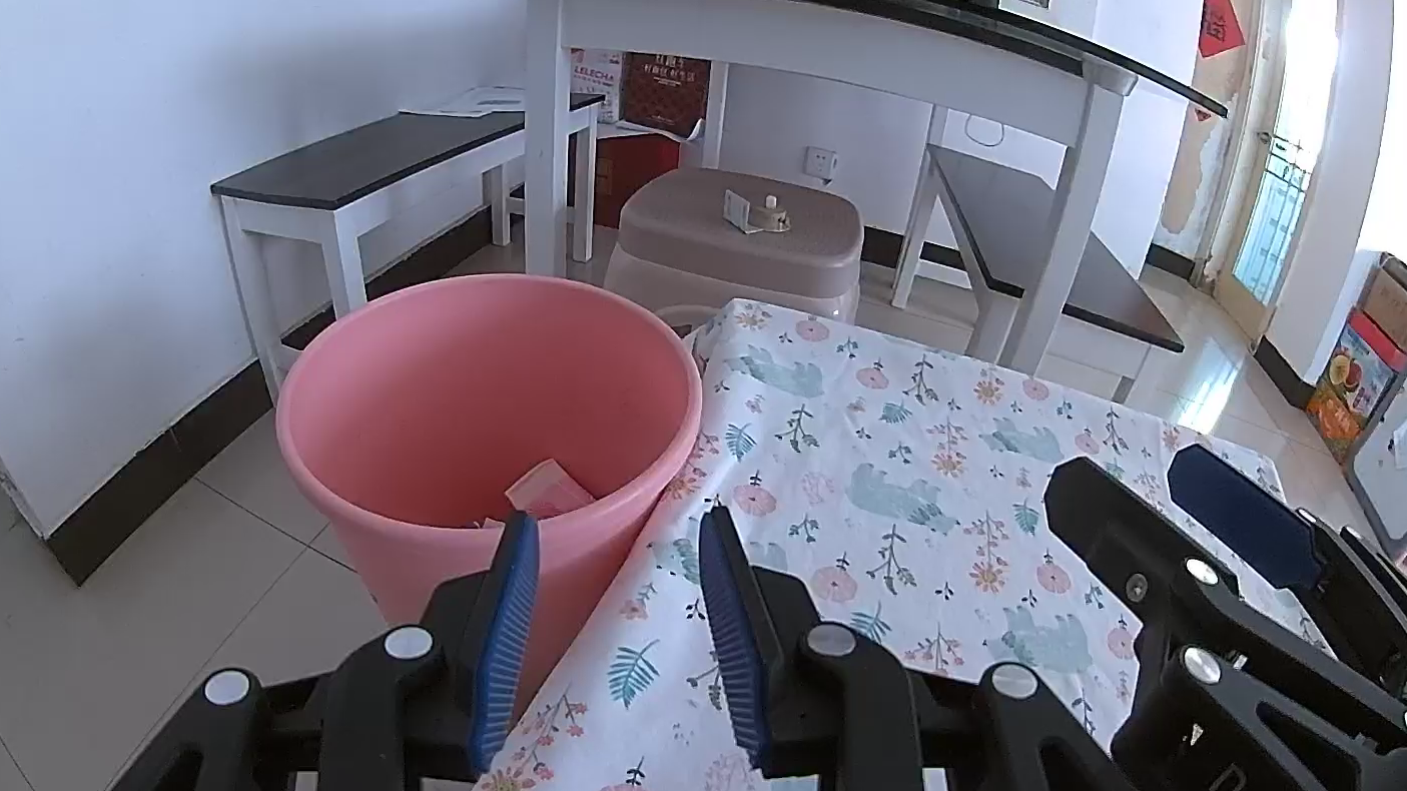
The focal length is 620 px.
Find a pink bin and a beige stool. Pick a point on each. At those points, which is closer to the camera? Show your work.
Pink bin: at (434, 394), depth ≈ 40.2 cm
Beige stool: at (678, 254), depth ≈ 63.3 cm
Depths: 40.2 < 63.3
Closer: pink bin
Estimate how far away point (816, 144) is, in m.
1.659
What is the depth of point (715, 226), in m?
0.637
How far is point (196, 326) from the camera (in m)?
0.851
